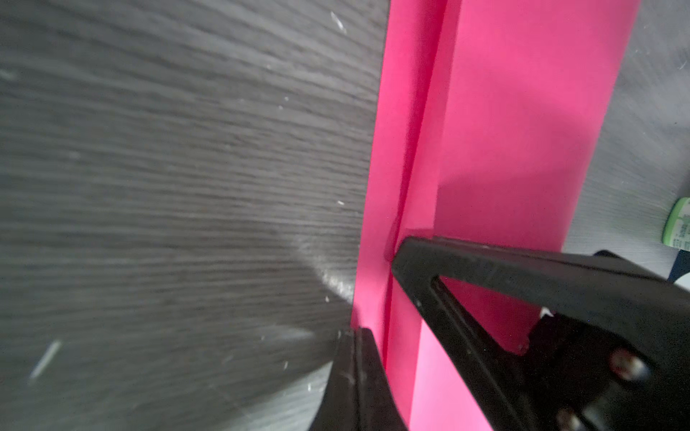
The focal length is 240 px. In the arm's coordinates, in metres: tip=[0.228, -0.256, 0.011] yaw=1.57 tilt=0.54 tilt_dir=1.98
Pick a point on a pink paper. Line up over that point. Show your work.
Pink paper: at (522, 130)
Spot straight below the gripper: (350, 344)
Gap right in the image ≈ 0.071 m
Gap up in the image ≈ 0.075 m
Image right, in the arm's axes = (cos(yaw), sin(yaw)) = (cos(1.57), sin(1.57)) = (0.001, 1.000)
Image up, in the arm's axes = (-sin(yaw), cos(yaw)) = (-1.000, 0.001)
Move = gap right * image right + gap up * image up = 0.071 * (0.001, 1.000) + 0.075 * (-1.000, 0.001) = (-0.075, 0.071) m
Target = tip + move = (0.228, -0.256) + (-0.075, 0.071) = (0.153, -0.185) m
Distance to move = sqrt((-0.075)^2 + 0.071^2) = 0.103 m
Already lined up (within 0.02 m)? 0.103 >= 0.02, so no
